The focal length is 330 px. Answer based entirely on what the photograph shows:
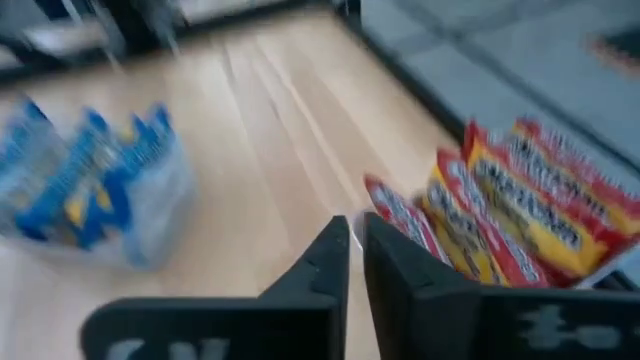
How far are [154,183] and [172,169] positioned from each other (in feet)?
0.102

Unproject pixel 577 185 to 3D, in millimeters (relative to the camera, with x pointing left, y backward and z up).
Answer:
(-191, -236, -4)

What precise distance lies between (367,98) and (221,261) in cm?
30.0

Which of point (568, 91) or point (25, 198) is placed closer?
point (25, 198)

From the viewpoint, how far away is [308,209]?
1.208 ft

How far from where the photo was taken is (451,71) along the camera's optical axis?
6.303ft

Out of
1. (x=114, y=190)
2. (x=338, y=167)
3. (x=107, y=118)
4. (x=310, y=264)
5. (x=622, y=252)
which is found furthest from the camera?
(x=107, y=118)

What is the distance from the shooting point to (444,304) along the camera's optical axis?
0.049 metres

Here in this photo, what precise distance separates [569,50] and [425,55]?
2.785 ft

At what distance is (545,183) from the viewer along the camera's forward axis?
242mm

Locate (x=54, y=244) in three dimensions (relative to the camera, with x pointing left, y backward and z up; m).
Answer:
(0.242, -0.292, -0.059)

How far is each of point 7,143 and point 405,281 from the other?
15.98 inches

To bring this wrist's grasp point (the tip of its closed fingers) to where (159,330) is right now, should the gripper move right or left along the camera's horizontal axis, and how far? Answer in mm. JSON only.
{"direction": "left", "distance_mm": 28}

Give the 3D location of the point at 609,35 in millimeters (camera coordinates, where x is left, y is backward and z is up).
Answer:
(-1789, -1977, 892)

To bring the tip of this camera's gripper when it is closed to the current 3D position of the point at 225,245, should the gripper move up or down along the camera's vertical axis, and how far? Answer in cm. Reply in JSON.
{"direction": "down", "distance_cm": 5.2}

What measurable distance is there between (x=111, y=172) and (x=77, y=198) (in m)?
0.052

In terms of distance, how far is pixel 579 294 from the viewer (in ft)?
0.115

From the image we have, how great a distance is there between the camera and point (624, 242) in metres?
0.210

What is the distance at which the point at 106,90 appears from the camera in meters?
0.530

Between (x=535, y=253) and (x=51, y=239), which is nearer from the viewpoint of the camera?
(x=535, y=253)

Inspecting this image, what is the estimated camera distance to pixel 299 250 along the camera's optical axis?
13.35 inches

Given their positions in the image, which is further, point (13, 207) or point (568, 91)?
point (568, 91)

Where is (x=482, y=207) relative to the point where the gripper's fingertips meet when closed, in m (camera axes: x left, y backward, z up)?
(-0.109, -0.127, -0.002)

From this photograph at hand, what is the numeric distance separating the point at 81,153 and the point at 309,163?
240 mm

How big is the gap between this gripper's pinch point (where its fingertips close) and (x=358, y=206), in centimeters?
26.0

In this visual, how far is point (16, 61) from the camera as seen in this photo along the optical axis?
54.9 centimetres

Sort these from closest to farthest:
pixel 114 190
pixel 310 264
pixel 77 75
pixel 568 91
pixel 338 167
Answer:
pixel 310 264
pixel 114 190
pixel 338 167
pixel 77 75
pixel 568 91
